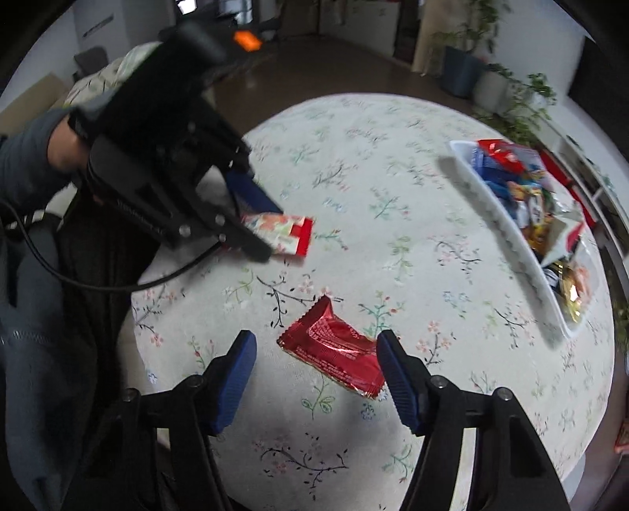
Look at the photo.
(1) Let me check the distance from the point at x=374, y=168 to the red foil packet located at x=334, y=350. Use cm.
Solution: 20 cm
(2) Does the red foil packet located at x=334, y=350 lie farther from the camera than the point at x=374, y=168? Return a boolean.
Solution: False
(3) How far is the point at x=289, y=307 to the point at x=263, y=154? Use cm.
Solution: 19 cm
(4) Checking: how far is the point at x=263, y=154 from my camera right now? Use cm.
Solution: 25 cm
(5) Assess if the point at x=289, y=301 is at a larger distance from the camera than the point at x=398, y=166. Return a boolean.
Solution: False
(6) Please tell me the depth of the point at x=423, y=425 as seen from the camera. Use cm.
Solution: 6 cm
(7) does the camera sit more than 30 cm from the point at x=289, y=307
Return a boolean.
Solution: False
